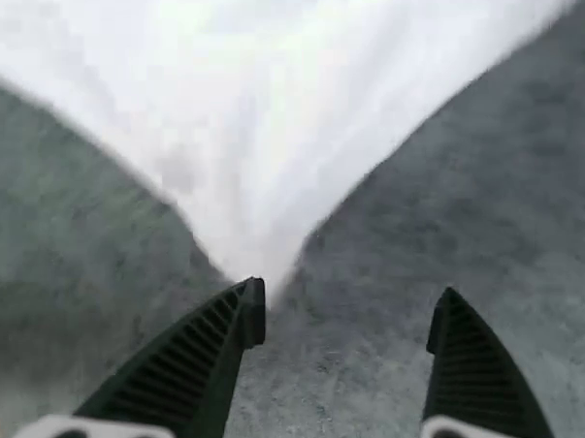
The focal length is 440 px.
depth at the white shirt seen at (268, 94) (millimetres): 165
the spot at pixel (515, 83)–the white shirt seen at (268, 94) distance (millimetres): 96
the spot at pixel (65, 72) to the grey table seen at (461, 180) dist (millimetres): 158
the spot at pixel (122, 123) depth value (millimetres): 162
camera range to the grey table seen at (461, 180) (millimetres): 187
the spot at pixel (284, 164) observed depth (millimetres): 176
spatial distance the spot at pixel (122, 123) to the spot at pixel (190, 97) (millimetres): 27
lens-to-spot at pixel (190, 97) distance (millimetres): 161
